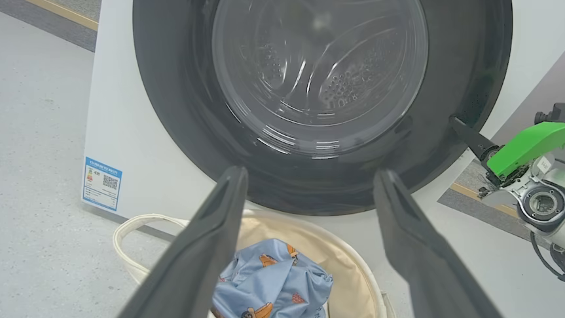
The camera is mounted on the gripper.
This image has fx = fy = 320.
| the white washing machine at x=112, y=110 camera distance | 540 mm |
| the spot at pixel x=129, y=43 camera distance | 466 mm |
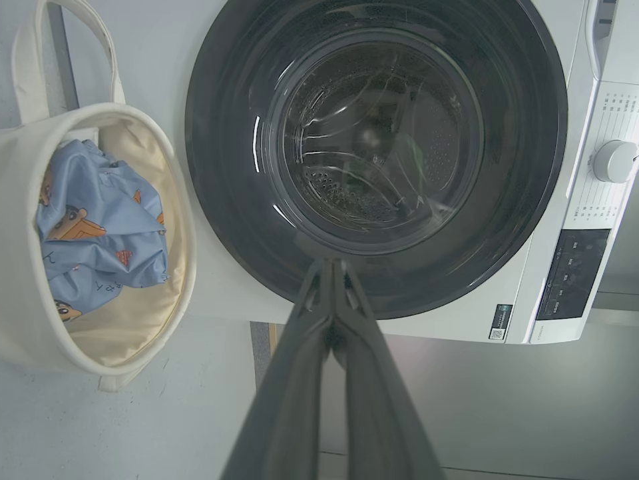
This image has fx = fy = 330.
| the dark panel at x=572, y=273 camera distance | 467 mm |
| the white knob at x=614, y=161 camera distance | 379 mm |
